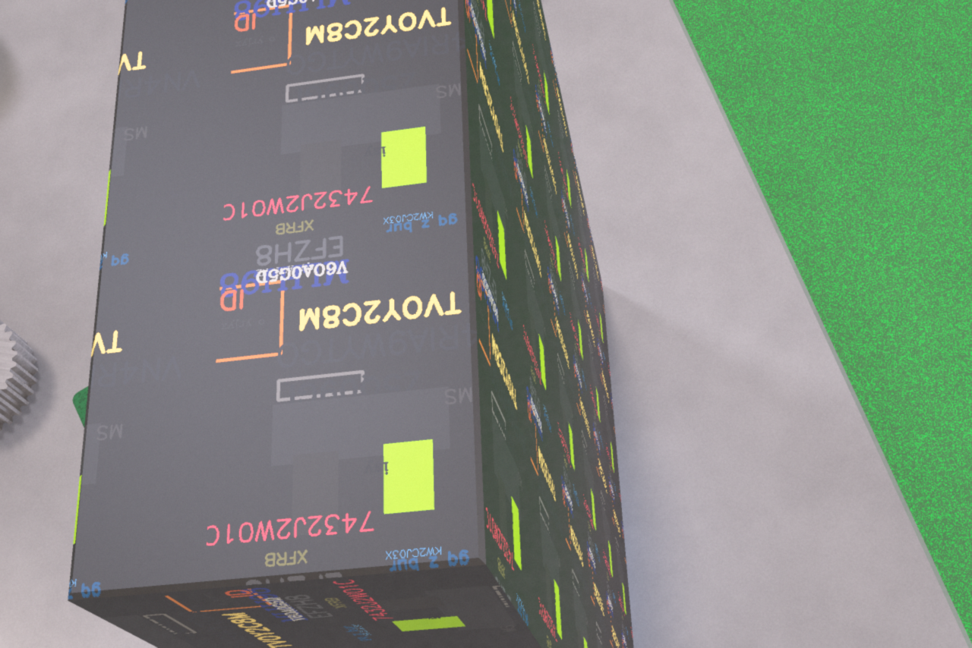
[request] Tell me the distance between the camera and the point at x=385, y=530.
[reply] Roughly 7.0 inches
[request] Say which is more distant from the camera: the point at x=384, y=498 or the point at x=599, y=338.
[reply] The point at x=599, y=338
[request] Checking: how far is the point at x=286, y=309 from my camera right now?
[reply] Roughly 7.7 inches
[request] How far do you reckon the point at x=384, y=498 is from the point at x=599, y=338?
[reply] Roughly 12.0 inches
